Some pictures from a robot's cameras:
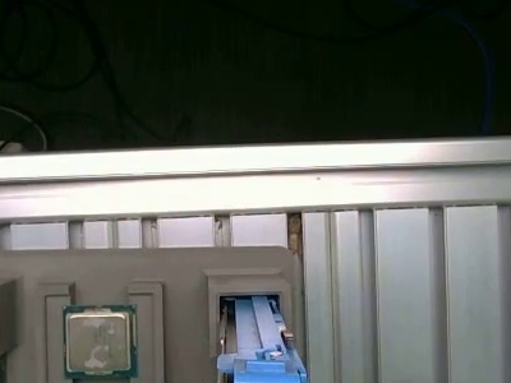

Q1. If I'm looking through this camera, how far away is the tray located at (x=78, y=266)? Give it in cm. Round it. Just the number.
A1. 26

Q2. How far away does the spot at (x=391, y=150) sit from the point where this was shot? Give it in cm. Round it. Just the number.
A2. 29

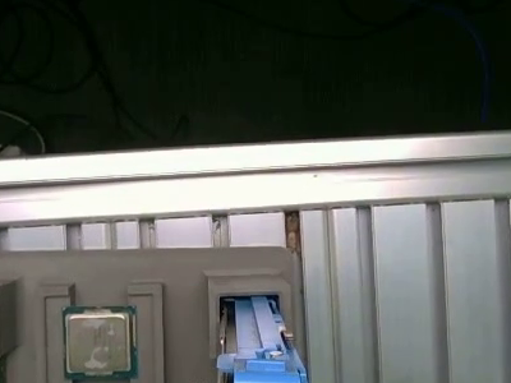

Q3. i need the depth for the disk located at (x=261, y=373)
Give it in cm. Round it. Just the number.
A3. 14

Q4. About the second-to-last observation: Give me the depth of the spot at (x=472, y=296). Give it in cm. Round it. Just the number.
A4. 29

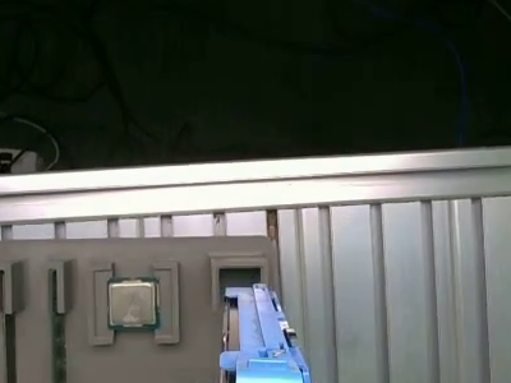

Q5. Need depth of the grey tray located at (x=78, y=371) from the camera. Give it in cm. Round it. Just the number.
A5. 36

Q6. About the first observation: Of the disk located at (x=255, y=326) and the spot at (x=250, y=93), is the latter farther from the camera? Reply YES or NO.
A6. YES

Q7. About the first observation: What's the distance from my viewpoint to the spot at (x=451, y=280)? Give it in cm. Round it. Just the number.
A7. 29

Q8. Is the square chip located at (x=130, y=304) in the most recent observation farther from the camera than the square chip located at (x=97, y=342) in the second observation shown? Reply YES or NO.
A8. YES

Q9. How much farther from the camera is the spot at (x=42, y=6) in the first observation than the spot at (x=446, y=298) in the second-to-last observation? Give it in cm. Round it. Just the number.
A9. 81

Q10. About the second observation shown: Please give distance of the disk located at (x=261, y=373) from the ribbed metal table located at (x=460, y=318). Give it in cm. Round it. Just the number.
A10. 19

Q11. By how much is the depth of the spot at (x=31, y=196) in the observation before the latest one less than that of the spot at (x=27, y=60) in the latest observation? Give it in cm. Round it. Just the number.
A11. 92

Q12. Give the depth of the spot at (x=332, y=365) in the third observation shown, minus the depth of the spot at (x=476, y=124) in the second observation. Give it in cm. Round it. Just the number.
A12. -79

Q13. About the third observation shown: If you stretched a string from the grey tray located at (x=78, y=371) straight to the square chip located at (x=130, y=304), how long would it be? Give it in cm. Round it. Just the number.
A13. 7

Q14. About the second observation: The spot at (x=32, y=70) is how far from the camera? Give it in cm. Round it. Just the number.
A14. 109

